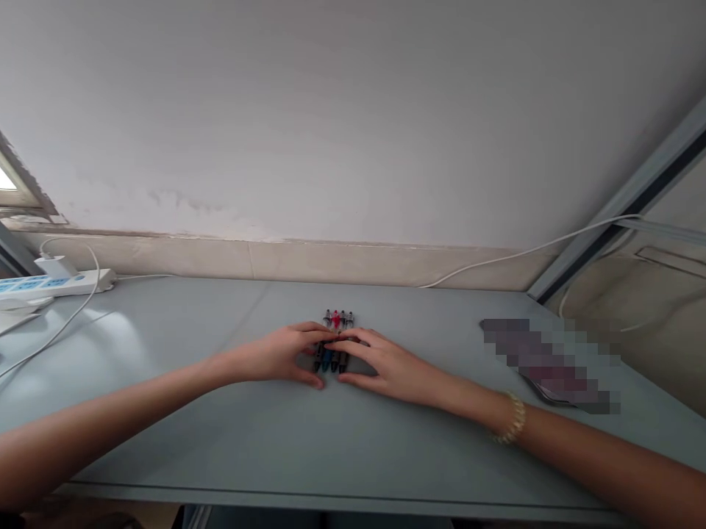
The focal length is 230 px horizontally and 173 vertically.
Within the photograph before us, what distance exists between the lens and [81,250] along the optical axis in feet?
1.321

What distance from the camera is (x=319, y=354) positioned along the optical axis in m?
0.323

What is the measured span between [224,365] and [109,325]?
623 millimetres

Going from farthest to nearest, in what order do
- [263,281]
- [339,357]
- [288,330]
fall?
[263,281] → [339,357] → [288,330]

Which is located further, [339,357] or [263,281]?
[263,281]

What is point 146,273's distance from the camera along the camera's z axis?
1.594 ft

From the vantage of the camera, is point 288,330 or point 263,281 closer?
point 288,330

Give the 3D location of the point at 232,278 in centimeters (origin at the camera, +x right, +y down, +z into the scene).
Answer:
(-29.0, 4.6, 51.1)

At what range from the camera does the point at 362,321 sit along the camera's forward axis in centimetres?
53.9

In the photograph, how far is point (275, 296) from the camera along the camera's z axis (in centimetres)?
54.9

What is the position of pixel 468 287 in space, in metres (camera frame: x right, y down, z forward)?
(0.258, 0.071, 0.575)

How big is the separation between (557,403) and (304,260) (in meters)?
0.454

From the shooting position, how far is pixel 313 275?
1.674 ft

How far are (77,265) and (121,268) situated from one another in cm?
7.8

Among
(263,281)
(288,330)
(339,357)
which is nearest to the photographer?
(288,330)

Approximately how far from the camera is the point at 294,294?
544 mm

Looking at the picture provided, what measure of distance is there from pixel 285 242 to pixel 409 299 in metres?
0.325

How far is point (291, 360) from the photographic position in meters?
0.256

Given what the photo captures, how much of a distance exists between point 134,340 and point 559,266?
42.11 inches

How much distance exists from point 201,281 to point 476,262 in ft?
2.069

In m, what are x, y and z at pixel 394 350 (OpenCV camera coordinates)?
(0.047, 0.135, 0.285)

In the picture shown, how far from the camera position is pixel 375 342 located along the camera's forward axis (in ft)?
0.997
